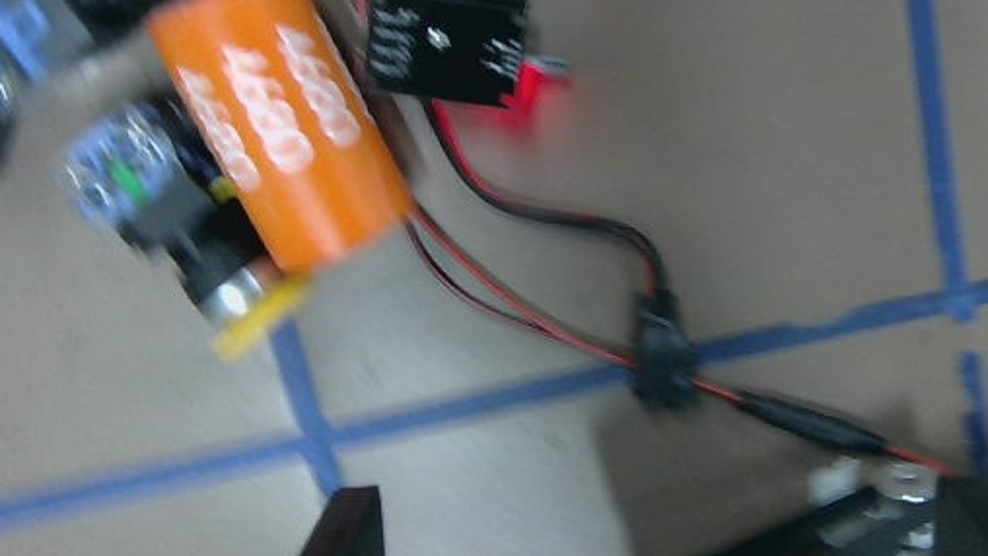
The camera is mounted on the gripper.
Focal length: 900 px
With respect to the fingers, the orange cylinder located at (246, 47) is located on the left.
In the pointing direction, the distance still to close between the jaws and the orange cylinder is 10.2 centimetres.
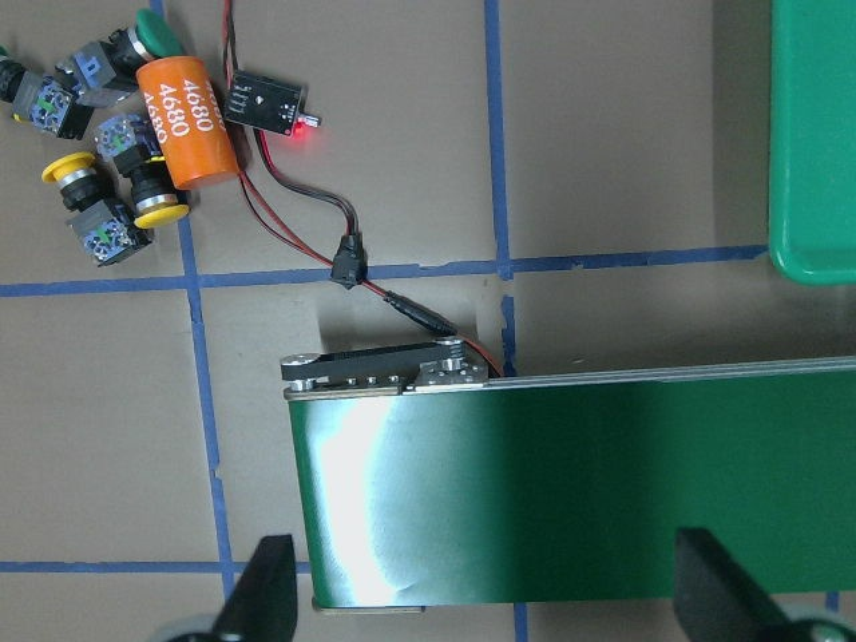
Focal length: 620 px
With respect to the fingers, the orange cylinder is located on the left.
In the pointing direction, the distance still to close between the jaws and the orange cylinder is 28.1 centimetres.
